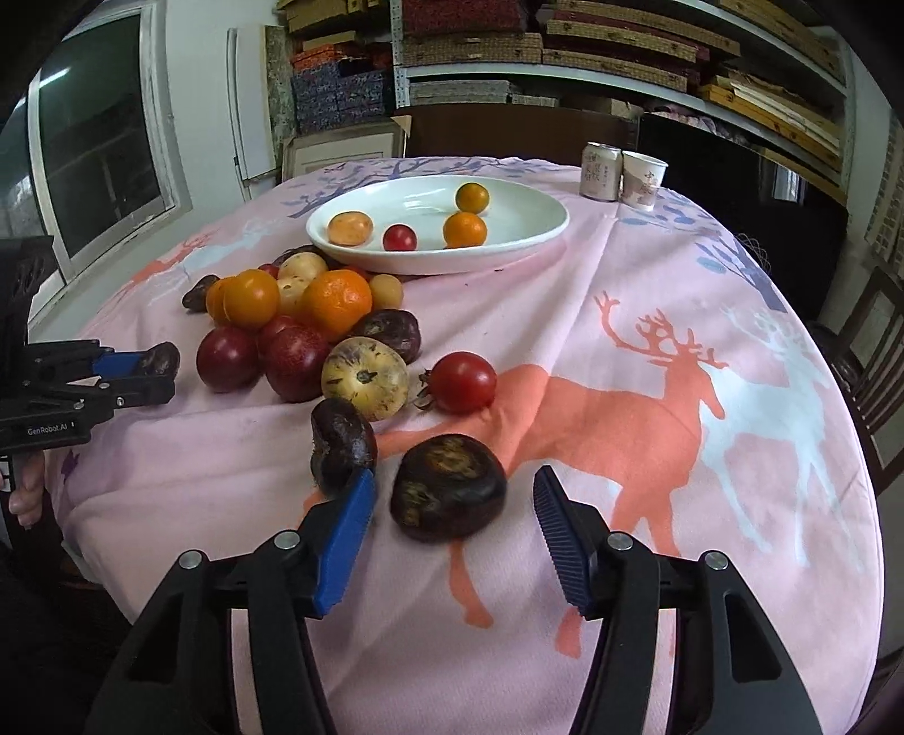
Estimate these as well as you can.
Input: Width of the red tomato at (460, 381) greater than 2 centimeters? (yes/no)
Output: yes
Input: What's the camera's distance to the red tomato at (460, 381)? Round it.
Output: It's roughly 0.16 meters from the lens.
